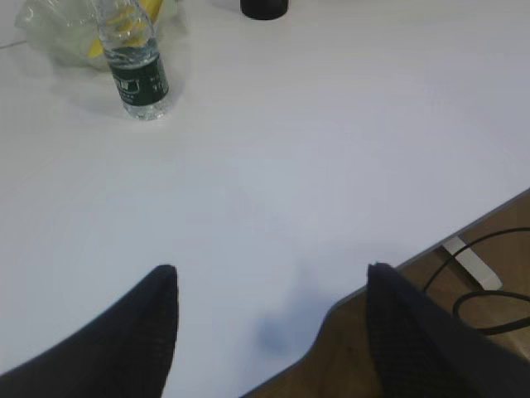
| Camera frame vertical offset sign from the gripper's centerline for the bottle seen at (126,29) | up |
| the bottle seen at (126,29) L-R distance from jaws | left 14.9 cm |
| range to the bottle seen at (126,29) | 42.5 cm |
